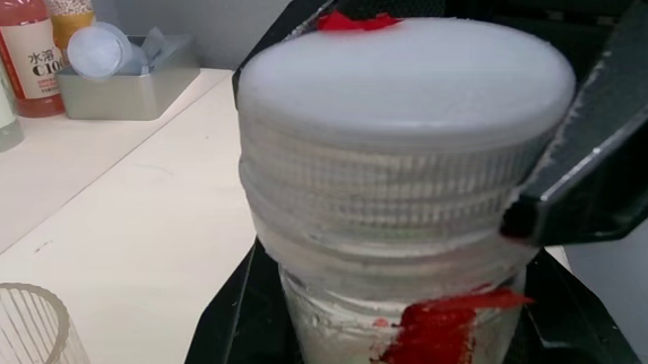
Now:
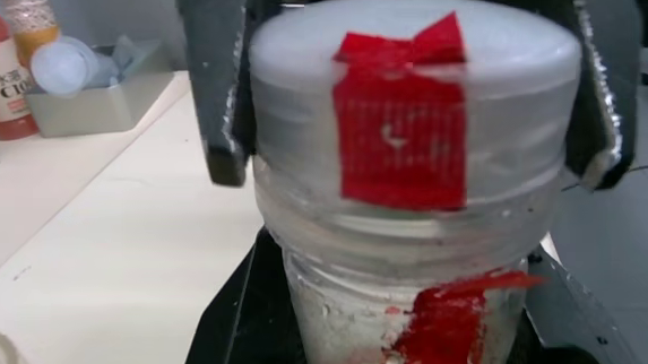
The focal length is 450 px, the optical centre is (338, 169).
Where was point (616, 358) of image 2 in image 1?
on the gripper
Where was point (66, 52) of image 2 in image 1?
[103, 37]
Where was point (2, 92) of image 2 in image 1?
[35, 69]
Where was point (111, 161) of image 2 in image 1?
[134, 147]
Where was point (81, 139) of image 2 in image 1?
[106, 124]
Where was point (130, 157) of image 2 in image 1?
[153, 146]
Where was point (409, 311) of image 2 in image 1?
moved
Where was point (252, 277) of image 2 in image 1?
on the gripper
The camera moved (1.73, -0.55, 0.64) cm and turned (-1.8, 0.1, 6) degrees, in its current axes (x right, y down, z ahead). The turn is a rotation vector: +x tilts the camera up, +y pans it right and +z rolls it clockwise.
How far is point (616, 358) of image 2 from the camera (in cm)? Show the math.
Same point in image 1: it moves with the camera, so can't triangulate
Estimated depth ≈ 5.6 cm
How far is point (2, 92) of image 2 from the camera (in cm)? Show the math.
Same point in image 1: (35, 69)
Lens distortion: small
Corrected for the turn = (35, 69) rotated by (1.8, -0.1, -6) degrees = (22, 87)
Disparity in x = 22 - 2 = 20 px
Pixels from centre = 22 - 338 = -316 px
Depth = (focal length * move right - pixels from centre * move ahead) / disparity = (450 * 1.73 - (-316) * 0.64) / 20 = (778.5 - (-202.24)) / 20 = 980.74 / 20 = 49.0 cm
